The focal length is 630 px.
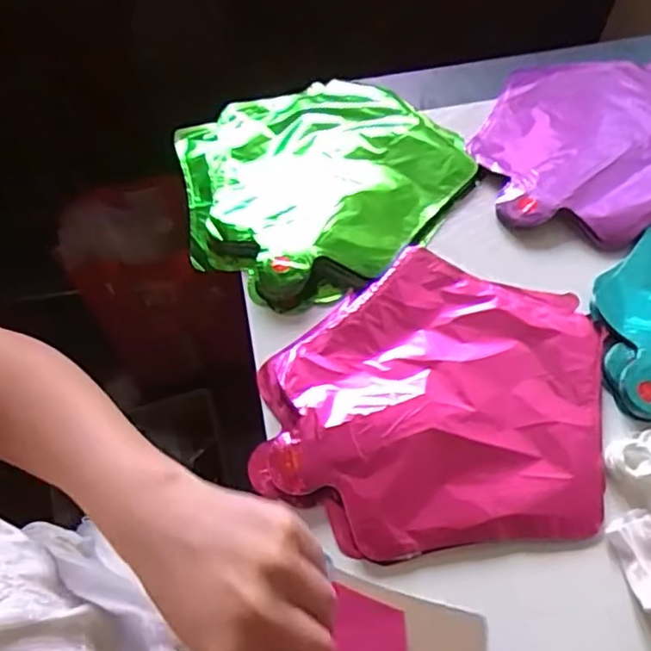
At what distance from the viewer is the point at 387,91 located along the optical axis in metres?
0.651

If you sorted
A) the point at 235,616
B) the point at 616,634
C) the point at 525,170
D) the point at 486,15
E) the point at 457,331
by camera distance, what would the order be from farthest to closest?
the point at 486,15, the point at 525,170, the point at 457,331, the point at 616,634, the point at 235,616

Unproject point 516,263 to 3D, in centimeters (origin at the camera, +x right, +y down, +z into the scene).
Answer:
(16.2, -5.2, 54.0)

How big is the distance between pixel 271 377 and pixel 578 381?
23.0 centimetres

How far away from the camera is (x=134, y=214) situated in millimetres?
1141

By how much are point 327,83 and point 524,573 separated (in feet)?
1.684

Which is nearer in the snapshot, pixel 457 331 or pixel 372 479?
pixel 372 479

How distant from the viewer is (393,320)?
0.503m

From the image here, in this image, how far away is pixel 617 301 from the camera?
1.651 ft

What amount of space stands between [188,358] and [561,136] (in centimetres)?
86.6

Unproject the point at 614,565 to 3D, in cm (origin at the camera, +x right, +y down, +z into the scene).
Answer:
(18.8, 15.6, 41.3)

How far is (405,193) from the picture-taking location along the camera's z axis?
0.573 meters

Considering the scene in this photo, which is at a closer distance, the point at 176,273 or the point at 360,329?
the point at 360,329

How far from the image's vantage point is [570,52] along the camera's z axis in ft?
2.326

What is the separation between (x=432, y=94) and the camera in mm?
690

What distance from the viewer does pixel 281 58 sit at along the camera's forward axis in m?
0.979

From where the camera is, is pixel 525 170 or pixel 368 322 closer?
pixel 368 322

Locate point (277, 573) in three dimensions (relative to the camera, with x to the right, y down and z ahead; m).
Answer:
(-0.021, 0.111, 0.284)

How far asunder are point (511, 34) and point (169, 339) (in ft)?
2.657

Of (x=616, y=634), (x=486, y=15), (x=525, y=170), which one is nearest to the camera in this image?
(x=616, y=634)

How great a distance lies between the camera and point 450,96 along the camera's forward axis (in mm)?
687

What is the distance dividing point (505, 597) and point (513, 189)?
33.7 cm

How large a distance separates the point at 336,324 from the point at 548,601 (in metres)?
0.243
